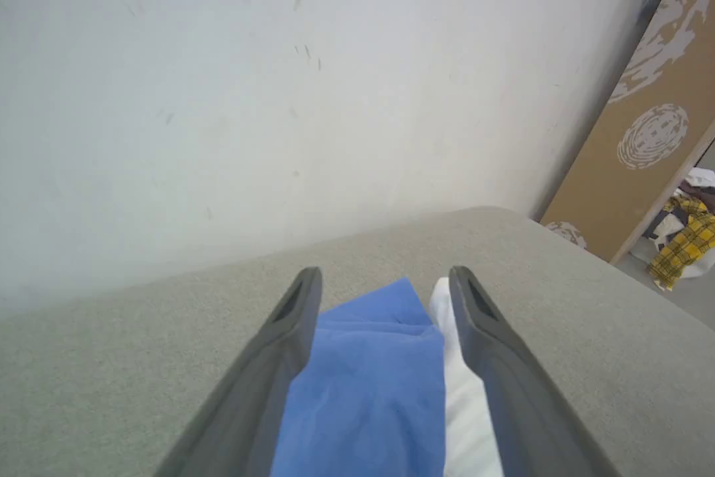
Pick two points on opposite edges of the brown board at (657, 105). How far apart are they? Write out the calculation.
Actual size ≈ 24.0 cm
Endpoints: (619, 81), (706, 135)
Apparent size = √((706 - 619)² + (135 - 81)²) = 102 px
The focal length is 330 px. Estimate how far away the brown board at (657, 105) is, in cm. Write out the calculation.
Depth = focal length × actual size / apparent size = 330 × 24.0 / 102 = 77.6 cm
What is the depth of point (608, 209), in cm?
93.0
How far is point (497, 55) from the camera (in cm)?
63.0
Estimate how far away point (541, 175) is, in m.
1.086
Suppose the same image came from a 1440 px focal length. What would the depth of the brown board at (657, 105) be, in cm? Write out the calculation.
Depth = focal length × actual size / apparent size = 1440 × 24.0 / 102 = 338.8 cm
